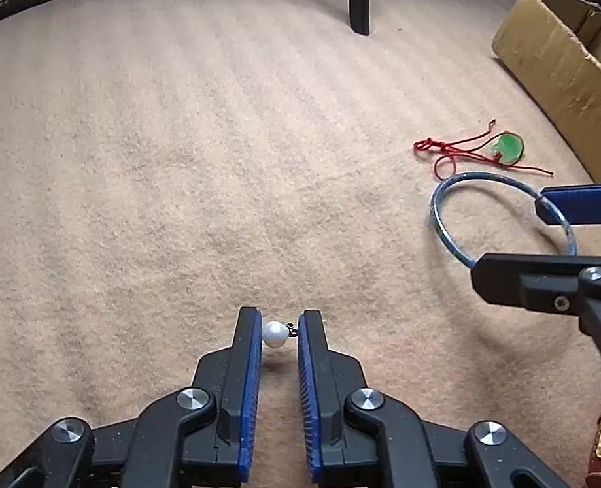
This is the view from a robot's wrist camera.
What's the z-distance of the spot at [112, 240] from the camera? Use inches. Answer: It's roughly 5.4 in from the lens.
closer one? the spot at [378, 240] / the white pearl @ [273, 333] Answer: The white pearl @ [273, 333] is in front.
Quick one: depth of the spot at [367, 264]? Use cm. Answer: Estimated at 15.3 cm.
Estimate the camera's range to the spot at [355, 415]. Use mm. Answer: Looks like 78 mm.
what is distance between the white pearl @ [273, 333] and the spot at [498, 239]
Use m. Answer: I get 0.115 m.
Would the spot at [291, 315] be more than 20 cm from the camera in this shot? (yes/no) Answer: No.
